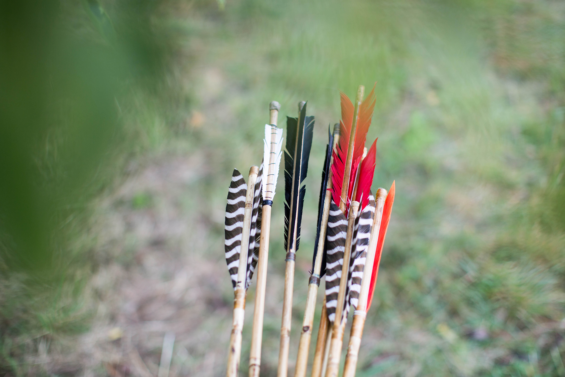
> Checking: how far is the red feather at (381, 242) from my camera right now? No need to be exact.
36 cm
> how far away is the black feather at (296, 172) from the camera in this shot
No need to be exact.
37 cm
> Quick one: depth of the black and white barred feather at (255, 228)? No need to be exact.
35 cm
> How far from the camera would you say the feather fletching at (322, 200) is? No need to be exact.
36 cm
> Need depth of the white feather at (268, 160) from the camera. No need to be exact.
35 cm
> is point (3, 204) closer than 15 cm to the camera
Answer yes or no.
no
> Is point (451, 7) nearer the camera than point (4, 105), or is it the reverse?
point (4, 105)
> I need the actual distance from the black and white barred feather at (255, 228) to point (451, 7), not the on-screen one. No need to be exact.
27 cm
